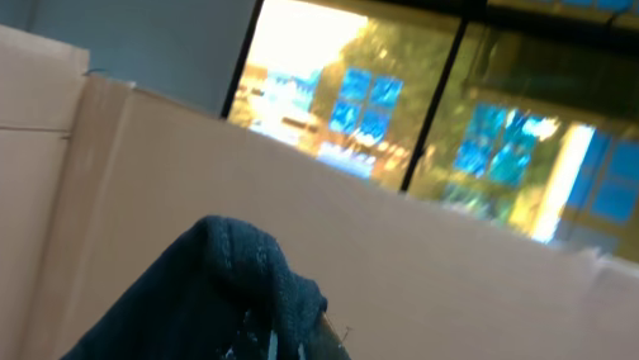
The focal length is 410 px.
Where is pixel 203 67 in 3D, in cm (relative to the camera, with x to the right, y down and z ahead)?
(-68.4, -66.1, 236.0)

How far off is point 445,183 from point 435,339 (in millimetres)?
1781

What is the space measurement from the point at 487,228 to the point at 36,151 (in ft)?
2.199

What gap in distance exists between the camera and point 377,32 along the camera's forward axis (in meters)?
2.227

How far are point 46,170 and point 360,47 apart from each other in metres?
1.882

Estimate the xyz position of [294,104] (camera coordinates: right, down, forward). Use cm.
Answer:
(-14.6, -43.8, 237.2)

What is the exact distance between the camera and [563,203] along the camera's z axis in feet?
6.841

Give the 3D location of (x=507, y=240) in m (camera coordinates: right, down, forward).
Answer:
(0.221, 0.070, 0.503)

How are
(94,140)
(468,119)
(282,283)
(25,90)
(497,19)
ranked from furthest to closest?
(468,119) > (497,19) > (94,140) > (25,90) > (282,283)

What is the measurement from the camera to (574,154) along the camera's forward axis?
6.763 ft

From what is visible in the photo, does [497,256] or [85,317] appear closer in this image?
[497,256]

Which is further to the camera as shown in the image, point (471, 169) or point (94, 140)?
point (471, 169)

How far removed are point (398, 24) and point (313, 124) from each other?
2.304ft

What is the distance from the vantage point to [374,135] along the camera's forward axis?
2.281 m

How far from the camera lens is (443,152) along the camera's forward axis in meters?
2.216

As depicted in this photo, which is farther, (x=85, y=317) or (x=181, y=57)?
(x=181, y=57)

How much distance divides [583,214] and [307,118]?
4.794 ft

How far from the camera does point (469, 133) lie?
7.145 ft

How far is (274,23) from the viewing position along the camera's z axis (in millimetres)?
2338

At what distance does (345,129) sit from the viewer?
231.6 cm

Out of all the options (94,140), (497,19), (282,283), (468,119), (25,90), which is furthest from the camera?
(468,119)

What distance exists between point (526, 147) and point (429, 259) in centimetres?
184.1

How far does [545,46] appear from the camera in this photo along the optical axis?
2.055m
